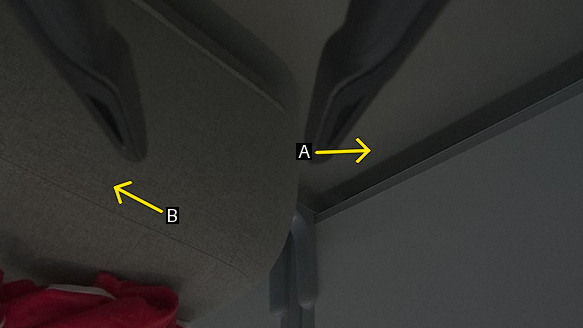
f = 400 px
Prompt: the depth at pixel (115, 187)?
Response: 30cm.

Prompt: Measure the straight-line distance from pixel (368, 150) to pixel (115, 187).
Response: 49cm.

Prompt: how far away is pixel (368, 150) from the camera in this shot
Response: 71cm.

